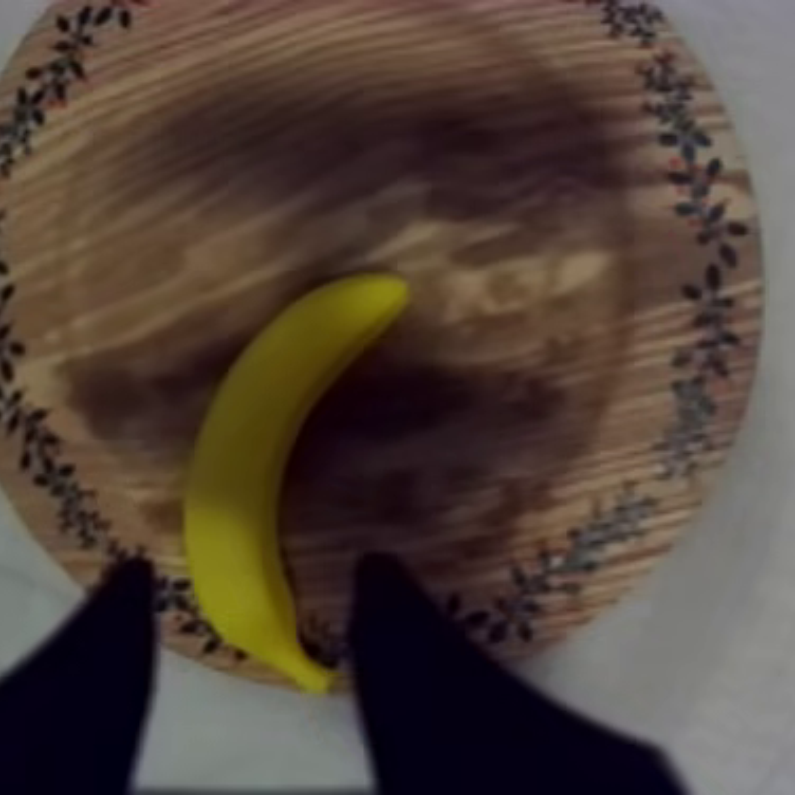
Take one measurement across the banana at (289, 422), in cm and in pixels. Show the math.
Physical span ≈ 12.5 cm
Endpoints: (245, 650), (316, 289)
Span in the image = sqrt((316 - 245)^2 + (650 - 289)^2) = 368 px
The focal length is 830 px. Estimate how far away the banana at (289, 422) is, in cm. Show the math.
Depth = focal length * physical span / span in the image = 830 * 12.5 / 368 = 28.2 cm
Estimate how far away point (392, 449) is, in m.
0.29
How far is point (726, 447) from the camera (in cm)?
25.6
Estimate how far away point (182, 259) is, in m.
0.30
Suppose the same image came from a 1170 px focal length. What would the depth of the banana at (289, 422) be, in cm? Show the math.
Depth = focal length * physical span / span in the image = 1170 * 12.5 / 368 = 39.7 cm
